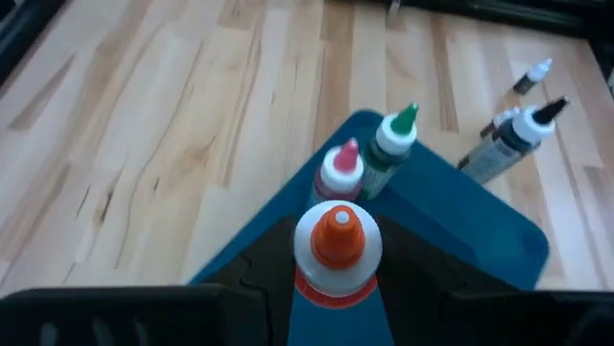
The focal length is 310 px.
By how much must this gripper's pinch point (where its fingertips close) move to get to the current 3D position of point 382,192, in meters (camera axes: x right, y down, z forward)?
(0.063, -0.002, 0.202)

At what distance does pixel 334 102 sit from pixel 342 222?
0.963 ft

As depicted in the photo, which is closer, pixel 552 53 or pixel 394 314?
pixel 394 314

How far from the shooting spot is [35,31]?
0.350 meters

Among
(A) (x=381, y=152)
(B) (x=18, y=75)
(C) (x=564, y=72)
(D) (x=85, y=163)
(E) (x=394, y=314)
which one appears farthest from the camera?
(C) (x=564, y=72)

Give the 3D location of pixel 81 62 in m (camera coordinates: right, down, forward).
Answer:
(-0.254, -0.126, 0.342)

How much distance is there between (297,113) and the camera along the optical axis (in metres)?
0.346

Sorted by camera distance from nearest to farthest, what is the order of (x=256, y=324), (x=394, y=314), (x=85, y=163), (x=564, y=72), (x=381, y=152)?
(x=256, y=324)
(x=394, y=314)
(x=381, y=152)
(x=85, y=163)
(x=564, y=72)

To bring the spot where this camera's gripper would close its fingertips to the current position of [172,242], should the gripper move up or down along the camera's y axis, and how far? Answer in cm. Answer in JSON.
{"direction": "down", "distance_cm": 3.8}

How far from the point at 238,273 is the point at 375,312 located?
0.751 ft

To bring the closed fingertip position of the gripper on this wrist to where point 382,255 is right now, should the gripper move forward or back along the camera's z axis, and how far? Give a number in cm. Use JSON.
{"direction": "back", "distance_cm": 2.0}

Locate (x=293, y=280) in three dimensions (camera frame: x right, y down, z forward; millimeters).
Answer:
(-5, 30, 89)

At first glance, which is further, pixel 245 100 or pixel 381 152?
pixel 245 100

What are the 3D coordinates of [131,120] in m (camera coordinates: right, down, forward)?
(-0.182, -0.057, 0.316)

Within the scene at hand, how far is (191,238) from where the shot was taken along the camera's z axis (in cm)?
27.1

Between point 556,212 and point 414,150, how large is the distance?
7.57 inches

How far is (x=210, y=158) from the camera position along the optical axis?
1.013 ft

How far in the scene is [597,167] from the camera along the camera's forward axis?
36.3 centimetres

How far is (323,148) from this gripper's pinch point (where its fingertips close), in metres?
0.152

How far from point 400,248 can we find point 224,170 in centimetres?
25.1

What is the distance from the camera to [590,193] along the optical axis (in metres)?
0.345

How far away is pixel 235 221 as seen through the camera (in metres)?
0.283

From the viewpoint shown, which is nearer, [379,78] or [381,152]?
[381,152]

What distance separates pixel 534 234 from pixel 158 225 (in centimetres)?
30.9

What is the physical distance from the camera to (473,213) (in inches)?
10.28

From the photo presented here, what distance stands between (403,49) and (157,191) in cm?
34.8

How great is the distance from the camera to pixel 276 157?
1.042 ft
